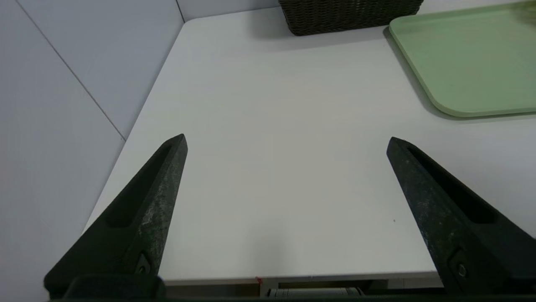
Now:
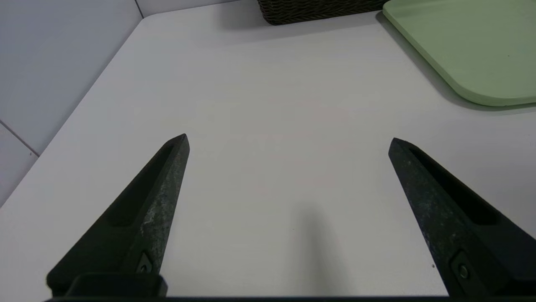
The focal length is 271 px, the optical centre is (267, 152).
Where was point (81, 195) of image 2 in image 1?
hidden
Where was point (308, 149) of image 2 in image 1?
[319, 143]
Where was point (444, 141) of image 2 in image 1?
[417, 142]
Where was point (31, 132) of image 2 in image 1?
[118, 124]
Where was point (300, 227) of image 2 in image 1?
[311, 196]
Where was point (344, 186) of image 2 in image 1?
[343, 171]
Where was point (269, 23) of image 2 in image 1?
[293, 34]
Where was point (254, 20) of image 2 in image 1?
[280, 30]
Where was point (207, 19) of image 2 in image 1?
[240, 27]
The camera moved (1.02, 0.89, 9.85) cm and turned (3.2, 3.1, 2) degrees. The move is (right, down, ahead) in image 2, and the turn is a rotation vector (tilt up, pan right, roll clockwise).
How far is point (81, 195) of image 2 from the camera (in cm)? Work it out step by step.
In image 1: hidden, so can't triangulate
Estimated depth ≈ 23.9 cm
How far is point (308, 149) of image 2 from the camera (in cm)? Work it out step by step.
In image 1: (319, 143)
Lens distortion: small
Corrected for the turn = (319, 143) rotated by (-3.2, -3.1, -2) degrees = (304, 157)
Disparity in y = 157 - 149 = 8 px, too small to triangulate
Estimated depth ≈ 23.8 cm
